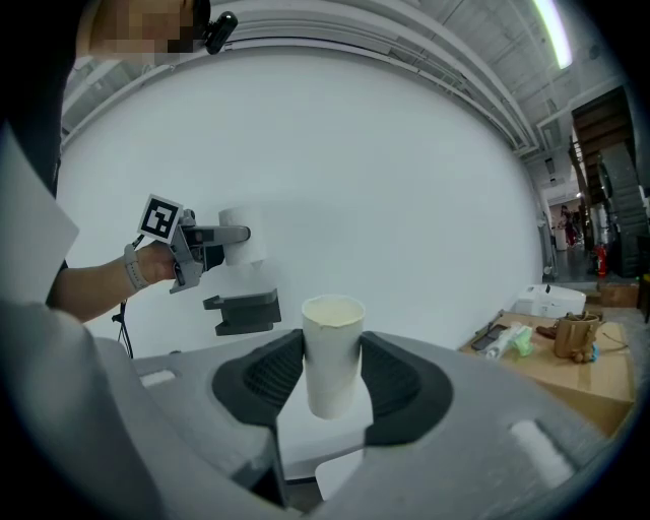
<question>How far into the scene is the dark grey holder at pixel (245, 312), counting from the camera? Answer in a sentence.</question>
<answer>From the viewpoint of this photo, the dark grey holder at pixel (245, 312) is 38.6 cm away.</answer>
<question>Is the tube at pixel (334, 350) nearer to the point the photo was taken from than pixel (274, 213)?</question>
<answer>Yes</answer>
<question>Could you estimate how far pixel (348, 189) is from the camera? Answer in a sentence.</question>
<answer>From the lens, pixel (348, 189) is about 47.2 cm away.</answer>
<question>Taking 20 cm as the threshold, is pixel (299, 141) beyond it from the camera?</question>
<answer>Yes</answer>
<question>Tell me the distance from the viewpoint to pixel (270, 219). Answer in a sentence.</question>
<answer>Pixel (270, 219) appears at a camera distance of 42.1 cm.</answer>
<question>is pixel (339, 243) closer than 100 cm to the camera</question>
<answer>Yes</answer>
